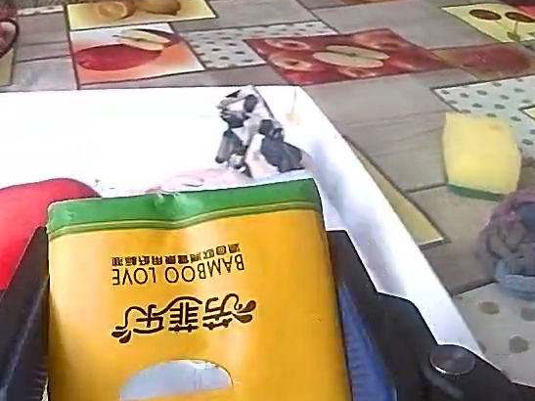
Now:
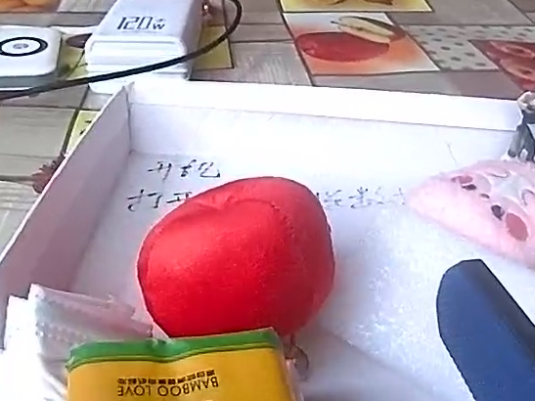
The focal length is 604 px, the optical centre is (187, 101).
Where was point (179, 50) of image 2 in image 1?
out of view
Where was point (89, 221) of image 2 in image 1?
out of view
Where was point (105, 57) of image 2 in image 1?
out of view
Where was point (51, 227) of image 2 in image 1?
out of view
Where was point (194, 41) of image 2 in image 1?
out of view
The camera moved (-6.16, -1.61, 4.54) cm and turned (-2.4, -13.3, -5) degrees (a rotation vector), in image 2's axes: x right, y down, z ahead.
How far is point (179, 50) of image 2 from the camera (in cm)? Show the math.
Same point in image 1: out of view, so can't triangulate
Depth ~ 39.1 cm
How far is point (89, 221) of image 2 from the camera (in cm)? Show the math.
Same point in image 1: out of view, so can't triangulate
Depth ~ 25.6 cm
